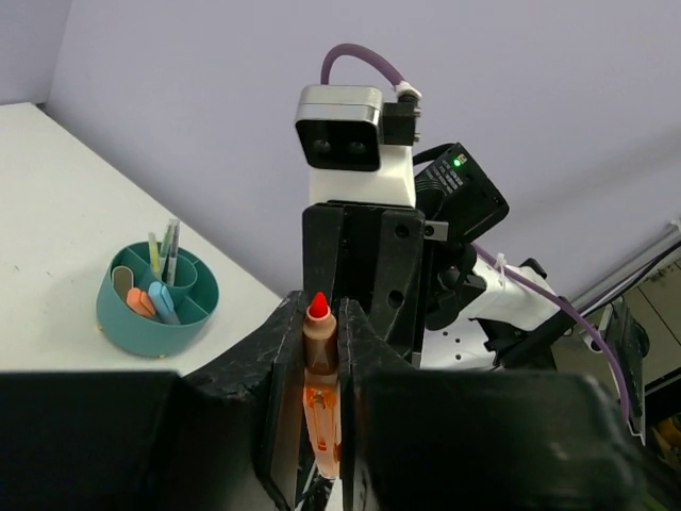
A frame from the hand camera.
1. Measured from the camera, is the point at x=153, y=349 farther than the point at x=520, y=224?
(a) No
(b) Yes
(a) No
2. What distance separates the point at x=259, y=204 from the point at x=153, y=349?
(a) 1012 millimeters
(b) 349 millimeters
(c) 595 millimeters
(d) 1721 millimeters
(b) 349 millimeters
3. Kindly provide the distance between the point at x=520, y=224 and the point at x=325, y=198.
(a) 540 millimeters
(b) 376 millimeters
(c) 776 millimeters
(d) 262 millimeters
(a) 540 millimeters
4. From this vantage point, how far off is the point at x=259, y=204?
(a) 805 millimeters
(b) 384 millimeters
(a) 805 millimeters
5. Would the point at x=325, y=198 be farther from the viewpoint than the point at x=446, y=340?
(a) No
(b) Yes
(a) No
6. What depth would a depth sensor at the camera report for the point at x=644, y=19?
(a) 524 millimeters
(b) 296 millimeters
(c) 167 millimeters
(a) 524 millimeters
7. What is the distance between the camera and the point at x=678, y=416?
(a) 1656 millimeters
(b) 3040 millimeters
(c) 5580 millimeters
(b) 3040 millimeters
